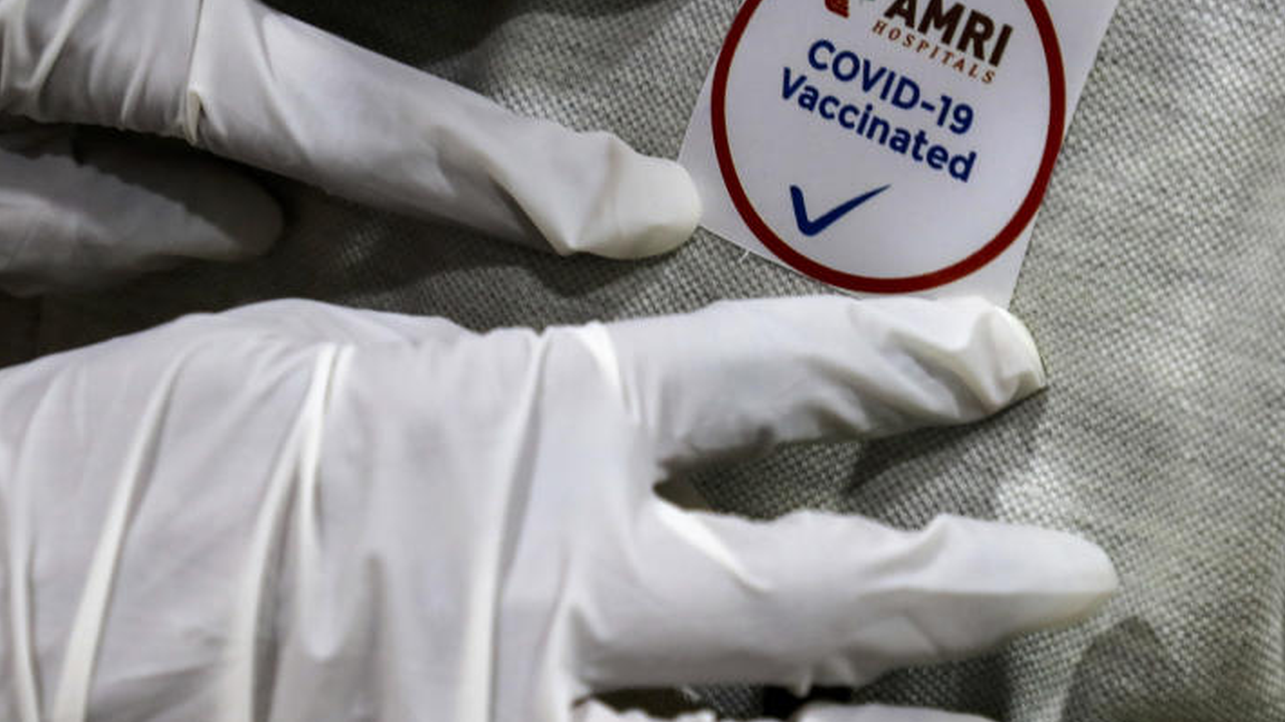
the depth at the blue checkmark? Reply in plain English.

It's 27.2 cm away.

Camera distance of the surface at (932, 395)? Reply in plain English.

Maybe 26.2 cm.

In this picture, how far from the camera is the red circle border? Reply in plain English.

Approximately 26.5 cm.

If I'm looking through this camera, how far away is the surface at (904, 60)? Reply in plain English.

Close to 26.9 cm.

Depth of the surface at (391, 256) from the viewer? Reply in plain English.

Approximately 30.0 cm.

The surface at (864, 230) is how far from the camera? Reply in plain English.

The surface at (864, 230) sits about 27.1 cm away.

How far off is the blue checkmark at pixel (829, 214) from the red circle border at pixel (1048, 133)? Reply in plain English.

Close to 2.9 cm.

